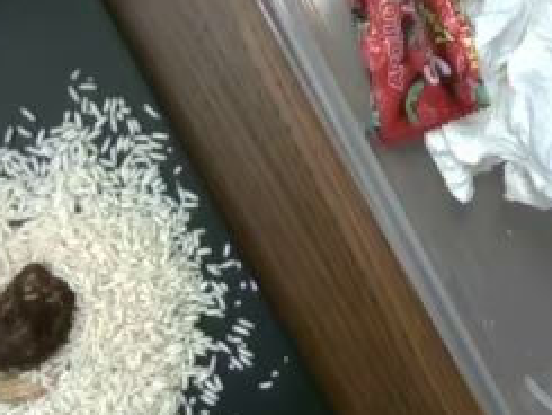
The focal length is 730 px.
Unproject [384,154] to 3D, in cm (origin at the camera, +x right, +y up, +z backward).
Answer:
(4.2, 2.0, -27.7)

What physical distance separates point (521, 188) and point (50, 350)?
0.587 ft

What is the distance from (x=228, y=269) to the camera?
0.946 feet

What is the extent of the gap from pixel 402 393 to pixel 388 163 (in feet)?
0.30

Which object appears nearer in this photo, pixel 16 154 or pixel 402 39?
pixel 402 39

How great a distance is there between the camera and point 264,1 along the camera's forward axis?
283 millimetres

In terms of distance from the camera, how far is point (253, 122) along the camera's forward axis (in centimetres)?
28.6

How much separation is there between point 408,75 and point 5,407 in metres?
0.20

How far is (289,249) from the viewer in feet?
0.94

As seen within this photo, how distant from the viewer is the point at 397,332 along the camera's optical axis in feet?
0.94

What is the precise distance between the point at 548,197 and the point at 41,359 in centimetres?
18.9

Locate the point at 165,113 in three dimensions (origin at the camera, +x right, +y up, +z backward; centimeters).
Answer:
(-3.9, 3.5, -28.4)

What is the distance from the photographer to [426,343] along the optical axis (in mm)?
285

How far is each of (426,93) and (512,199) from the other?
0.157 feet

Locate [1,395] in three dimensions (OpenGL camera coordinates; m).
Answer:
(-0.100, -0.070, -0.295)

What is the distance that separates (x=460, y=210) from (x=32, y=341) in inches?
6.31

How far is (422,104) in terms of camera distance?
0.25m

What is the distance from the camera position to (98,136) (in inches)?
11.43

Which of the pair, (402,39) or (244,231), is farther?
(244,231)

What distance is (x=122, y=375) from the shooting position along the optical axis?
294mm

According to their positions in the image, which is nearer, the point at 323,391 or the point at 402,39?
the point at 402,39
